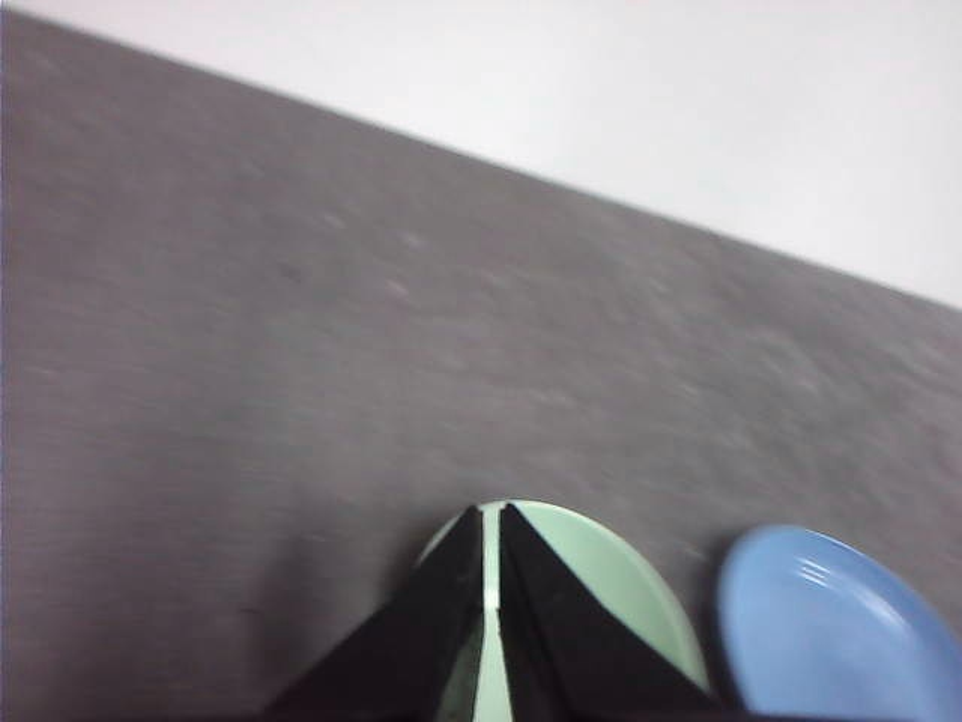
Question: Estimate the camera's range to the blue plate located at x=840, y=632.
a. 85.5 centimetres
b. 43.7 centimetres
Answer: b

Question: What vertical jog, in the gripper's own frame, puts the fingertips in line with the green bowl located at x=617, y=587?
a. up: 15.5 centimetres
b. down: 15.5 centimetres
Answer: b

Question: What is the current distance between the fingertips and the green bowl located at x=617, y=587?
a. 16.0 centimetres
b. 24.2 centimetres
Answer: b

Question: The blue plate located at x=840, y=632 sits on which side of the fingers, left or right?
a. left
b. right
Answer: b

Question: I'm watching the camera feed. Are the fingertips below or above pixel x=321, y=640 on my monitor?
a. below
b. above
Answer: b

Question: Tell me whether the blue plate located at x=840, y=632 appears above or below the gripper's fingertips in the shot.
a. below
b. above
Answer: a

